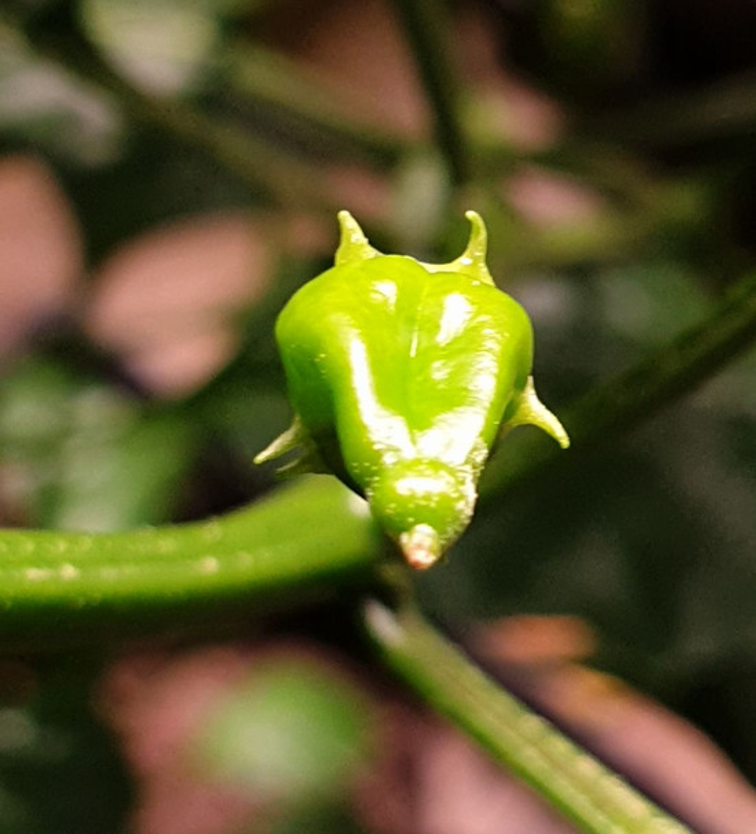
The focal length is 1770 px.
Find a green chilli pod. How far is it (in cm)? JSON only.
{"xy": [406, 384], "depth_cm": 8.4}
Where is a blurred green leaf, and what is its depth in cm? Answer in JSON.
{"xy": [288, 734], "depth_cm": 18.0}
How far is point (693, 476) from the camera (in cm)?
13.1
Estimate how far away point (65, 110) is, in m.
0.157
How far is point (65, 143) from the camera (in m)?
0.157
